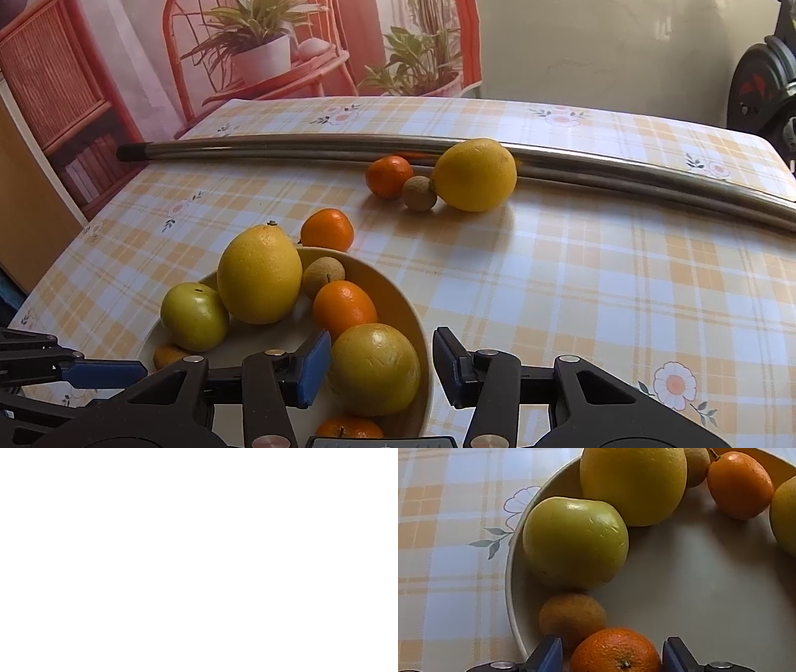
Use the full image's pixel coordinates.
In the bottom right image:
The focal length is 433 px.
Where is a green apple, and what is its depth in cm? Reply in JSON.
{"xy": [575, 541], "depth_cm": 18.2}
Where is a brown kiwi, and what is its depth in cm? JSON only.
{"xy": [572, 619], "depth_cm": 17.9}
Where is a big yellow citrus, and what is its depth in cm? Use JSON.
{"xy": [634, 467], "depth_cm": 20.2}
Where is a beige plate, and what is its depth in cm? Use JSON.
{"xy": [710, 593], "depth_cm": 21.9}
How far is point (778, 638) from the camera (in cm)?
20.4
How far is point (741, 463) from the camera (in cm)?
23.1
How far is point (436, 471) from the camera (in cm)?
26.3
